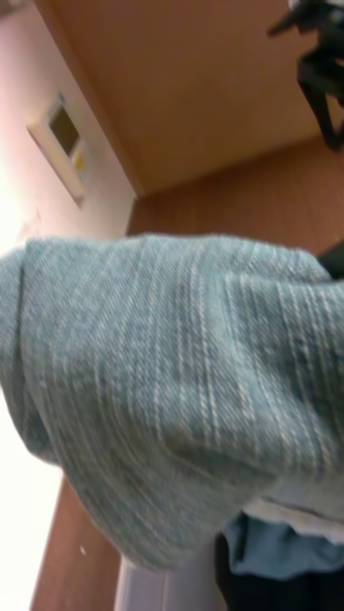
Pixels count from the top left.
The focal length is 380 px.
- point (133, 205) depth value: 32.1 in
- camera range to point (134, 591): 8.4 in
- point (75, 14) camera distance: 24.5 in
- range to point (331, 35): 11.6 in
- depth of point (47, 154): 21.4 in
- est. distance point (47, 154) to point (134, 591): 20.8 in
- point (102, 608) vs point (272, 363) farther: Point (102, 608)
